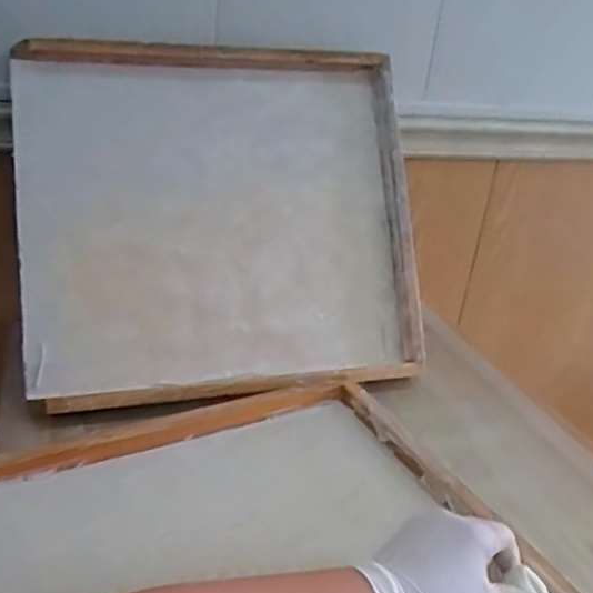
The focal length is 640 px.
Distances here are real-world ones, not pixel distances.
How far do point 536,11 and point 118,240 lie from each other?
2.247 ft

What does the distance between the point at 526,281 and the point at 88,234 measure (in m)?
0.739

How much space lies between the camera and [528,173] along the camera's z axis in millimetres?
1011

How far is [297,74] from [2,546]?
23.14 inches

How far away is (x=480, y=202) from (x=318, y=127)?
0.351m

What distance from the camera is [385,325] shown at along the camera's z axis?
2.556 ft

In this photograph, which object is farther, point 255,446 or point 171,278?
point 171,278

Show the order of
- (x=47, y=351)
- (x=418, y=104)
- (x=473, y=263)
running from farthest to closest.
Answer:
(x=473, y=263) → (x=418, y=104) → (x=47, y=351)

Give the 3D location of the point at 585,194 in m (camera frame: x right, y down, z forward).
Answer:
(0.467, -0.165, 1.061)

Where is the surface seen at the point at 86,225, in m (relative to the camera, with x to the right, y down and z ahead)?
(-0.228, -0.076, 0.674)

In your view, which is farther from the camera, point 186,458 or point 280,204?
point 280,204

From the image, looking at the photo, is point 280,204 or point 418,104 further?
point 418,104

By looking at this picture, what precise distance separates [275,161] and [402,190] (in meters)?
0.162

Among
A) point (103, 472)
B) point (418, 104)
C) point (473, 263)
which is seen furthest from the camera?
point (473, 263)

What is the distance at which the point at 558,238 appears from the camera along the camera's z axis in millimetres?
1076

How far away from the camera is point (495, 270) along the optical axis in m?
1.065

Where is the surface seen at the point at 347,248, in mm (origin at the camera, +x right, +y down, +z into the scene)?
(60, -58, 763)

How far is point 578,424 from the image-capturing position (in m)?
1.276

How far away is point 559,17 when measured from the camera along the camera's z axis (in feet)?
3.080

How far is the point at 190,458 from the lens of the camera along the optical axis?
611 mm

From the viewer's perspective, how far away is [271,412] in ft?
2.158

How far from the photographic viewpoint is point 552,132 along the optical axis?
0.991 metres

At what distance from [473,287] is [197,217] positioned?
1.733 feet
